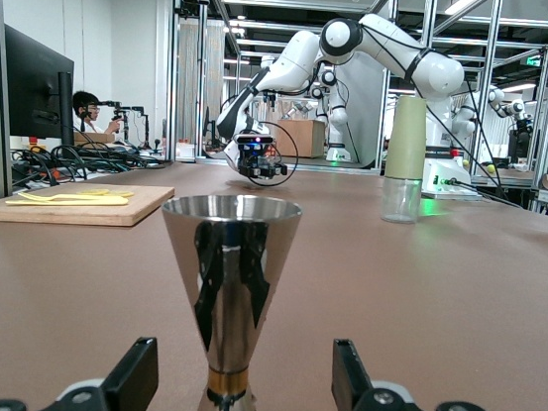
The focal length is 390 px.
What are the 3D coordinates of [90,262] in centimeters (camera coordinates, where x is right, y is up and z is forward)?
(-19.3, -6.1, 40.0)

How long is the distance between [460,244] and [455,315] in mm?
288

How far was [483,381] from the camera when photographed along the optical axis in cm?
23.3

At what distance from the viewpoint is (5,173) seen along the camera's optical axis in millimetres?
671

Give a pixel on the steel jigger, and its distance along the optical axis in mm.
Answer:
(231, 292), 113 mm

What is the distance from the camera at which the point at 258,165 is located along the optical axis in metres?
1.010

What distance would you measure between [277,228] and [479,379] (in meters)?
0.202

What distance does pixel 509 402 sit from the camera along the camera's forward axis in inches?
8.46

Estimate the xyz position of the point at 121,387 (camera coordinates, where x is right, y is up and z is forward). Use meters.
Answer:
(-0.047, -0.056, 0.117)

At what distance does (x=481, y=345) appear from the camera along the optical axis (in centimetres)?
27.7

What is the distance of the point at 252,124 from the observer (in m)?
1.129

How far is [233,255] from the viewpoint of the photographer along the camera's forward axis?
108 mm

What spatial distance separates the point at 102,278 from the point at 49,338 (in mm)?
110

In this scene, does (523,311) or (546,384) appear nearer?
(546,384)

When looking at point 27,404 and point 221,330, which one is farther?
point 27,404

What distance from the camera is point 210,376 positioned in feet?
0.444

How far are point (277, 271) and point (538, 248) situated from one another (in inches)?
24.59

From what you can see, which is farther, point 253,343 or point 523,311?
point 523,311
